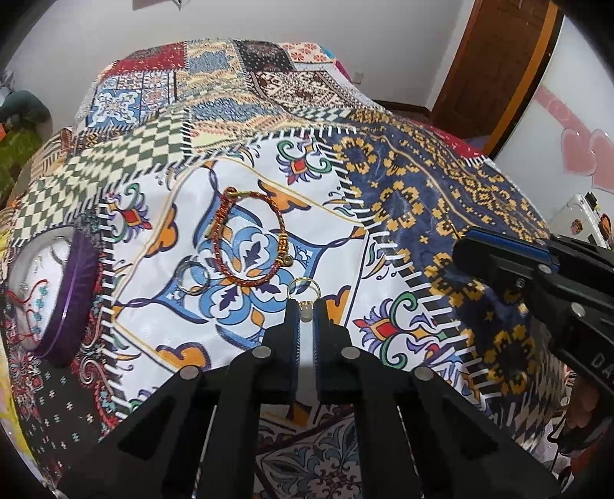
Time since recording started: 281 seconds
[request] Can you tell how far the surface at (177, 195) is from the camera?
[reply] Roughly 14.6 centimeters from the viewpoint.
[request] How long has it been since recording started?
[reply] It has been 281 seconds since recording started.
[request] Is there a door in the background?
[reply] Yes, there is a brown door in the background.
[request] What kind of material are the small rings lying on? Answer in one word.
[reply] Fabric
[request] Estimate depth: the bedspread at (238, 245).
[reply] It's roughly 15.2 centimeters from the lens.
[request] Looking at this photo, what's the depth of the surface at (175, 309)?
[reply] 12.2 centimeters.
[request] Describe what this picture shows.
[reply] A dark gripper reaches over a colorful patterned fabric with a reddish beaded loop, small rings and a round purple container on it, while a hand holds another dark device at the right.
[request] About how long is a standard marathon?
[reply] A standard marathon is about 42.2 kilometers long.
